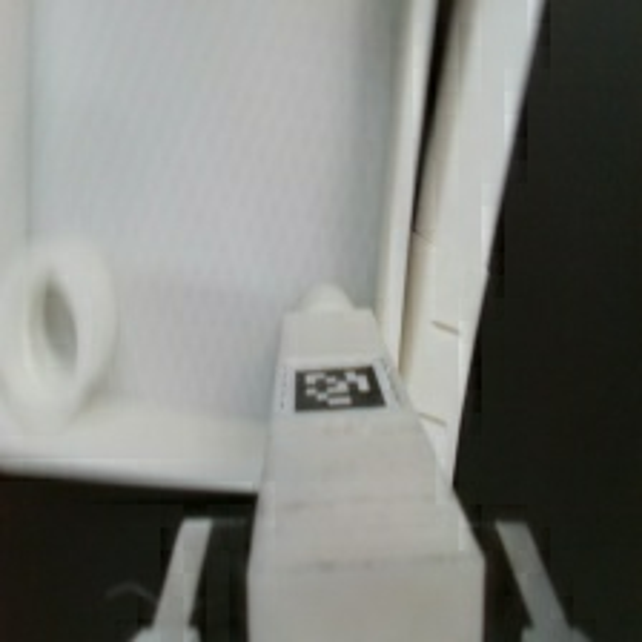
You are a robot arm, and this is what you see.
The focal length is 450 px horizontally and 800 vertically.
Question: How distant is the surface at (x=18, y=136) from the surface at (x=285, y=47)? (in mm) Leave out the unit.
Answer: 104

Question: What depth does the camera see the surface at (x=127, y=190) at? (in mm) Leave out the unit.
Answer: 181

Question: Of the two, the surface at (x=502, y=53) and the surface at (x=265, y=222), which one is farther back?
Answer: surface at (x=265, y=222)

Question: What is the depth value of the surface at (x=167, y=107)? (in mm) Leave out the unit.
Answer: 178

